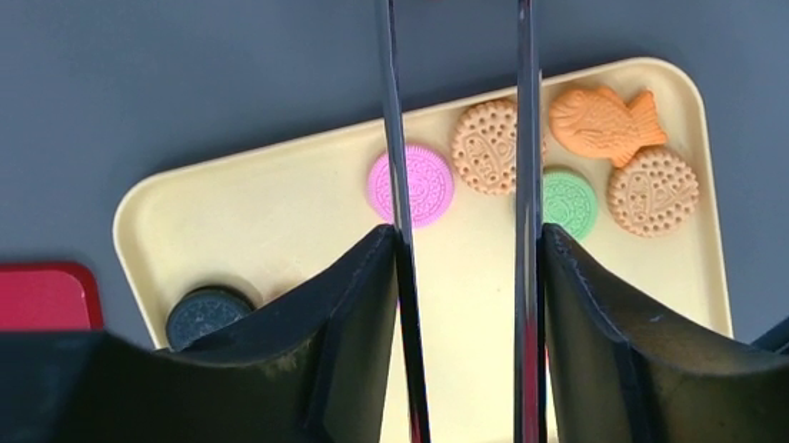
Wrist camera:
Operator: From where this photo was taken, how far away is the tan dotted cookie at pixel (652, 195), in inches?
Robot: 11.6 inches.
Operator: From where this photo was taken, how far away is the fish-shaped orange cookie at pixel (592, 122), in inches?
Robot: 11.0 inches.
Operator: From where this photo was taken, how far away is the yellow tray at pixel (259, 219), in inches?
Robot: 11.7 inches.
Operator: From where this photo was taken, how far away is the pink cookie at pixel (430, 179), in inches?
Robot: 11.5 inches.
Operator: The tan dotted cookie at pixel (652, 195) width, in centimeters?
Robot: 4.6 centimeters.
